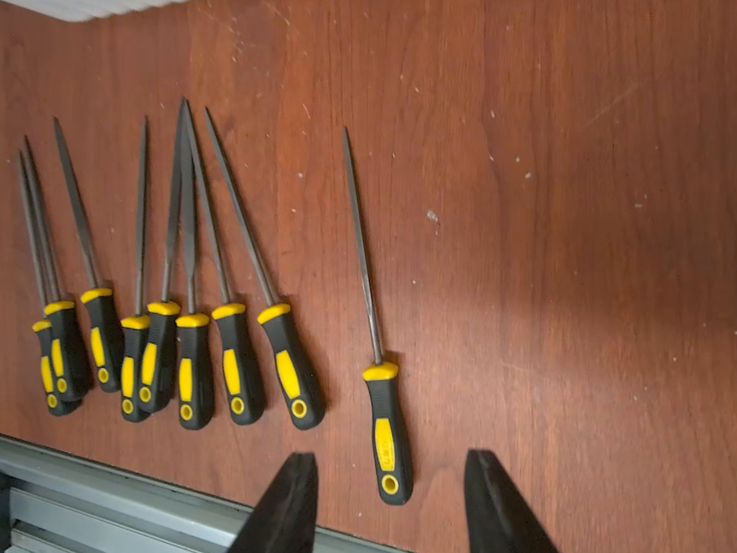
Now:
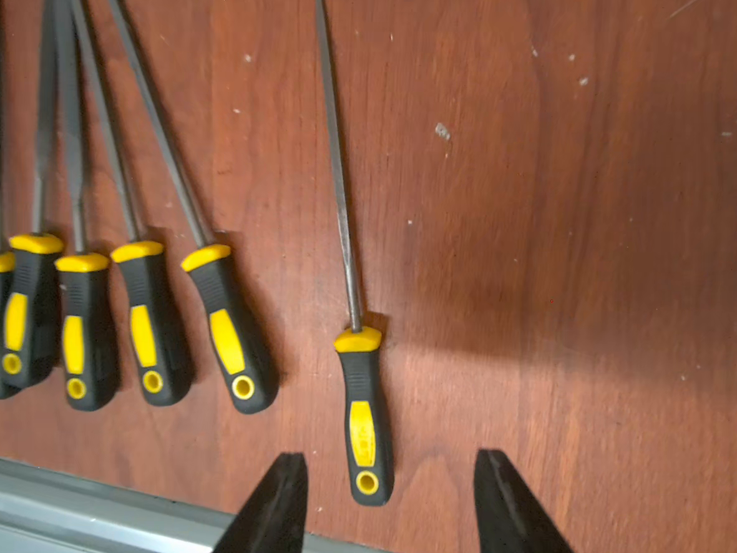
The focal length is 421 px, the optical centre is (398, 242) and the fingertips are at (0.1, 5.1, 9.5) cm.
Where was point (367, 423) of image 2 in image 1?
[388, 435]
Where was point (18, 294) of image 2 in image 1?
[151, 344]
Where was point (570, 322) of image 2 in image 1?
[539, 354]
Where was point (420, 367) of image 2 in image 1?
[428, 393]
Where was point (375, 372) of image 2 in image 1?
[394, 396]
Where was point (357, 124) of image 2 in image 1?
[373, 214]
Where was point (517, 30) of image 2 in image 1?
[478, 144]
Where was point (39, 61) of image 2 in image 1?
[170, 185]
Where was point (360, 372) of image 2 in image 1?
[381, 395]
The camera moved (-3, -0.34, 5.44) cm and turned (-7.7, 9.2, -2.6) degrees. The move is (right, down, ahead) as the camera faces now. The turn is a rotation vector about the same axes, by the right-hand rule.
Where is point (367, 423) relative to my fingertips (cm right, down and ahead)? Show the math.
Same point in image 1: (388, 435)
Lens distortion: small
With the camera's turn undone = (388, 435) rotated by (7.7, -9.2, 2.6) degrees = (314, 371)
Shift in x = 314 − 367 = -53 px
Pixels from centre = 314 − 398 = -84 px
Depth = (focal length × move right − pixels from centre × move ahead) / shift = (421 × (-3) − (-84) × 5.44) / (-53) = (-1263 − (-456.96)) / (-53) = -806.04 / (-53) = 15.2 cm
Right of the camera ≈ -1.1 cm
Down from the camera ≈ 6.1 cm
Offset = (right, down, depth) − fingertips = (-1.1, 6.1, 15.2) − (0.1, 5.1, 9.5) = (-1.2, 1.0, 5.7) cm
If I closed now, would that point be between the fingertips? no
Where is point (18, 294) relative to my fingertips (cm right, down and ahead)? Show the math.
Same point in image 1: (151, 344)
Lens distortion: small
With the camera's turn undone = (151, 344) rotated by (7.7, -9.2, 2.6) degrees = (53, 280)
Shift in x = 53 − 18 = 35 px
Pixels from centre = 53 − 398 = -345 px
Depth = (focal length × move right − pixels from centre × move ahead) / shift = (421 × (-3) − (-345) × 5.44) / 35 = (-1263 − (-1876.8)) / 35 = 613.8 / 35 = 17.5 cm
Right of the camera = (x − centre x) × depth / focal length = (18 − 398) × 17.5 / 421 = -15.8 cm
Down from the camera = (y − centre y) × depth / focal length = (294 − 242) × 17.5 / 421 = 2.2 cm
Offset = (right, down, depth) − fingertips = (-15.8, 2.2, 17.5) − (0.1, 5.1, 9.5) = (-15.9, -2.9, 8.0) cm
If I closed now, would that point be between the fingertips? no
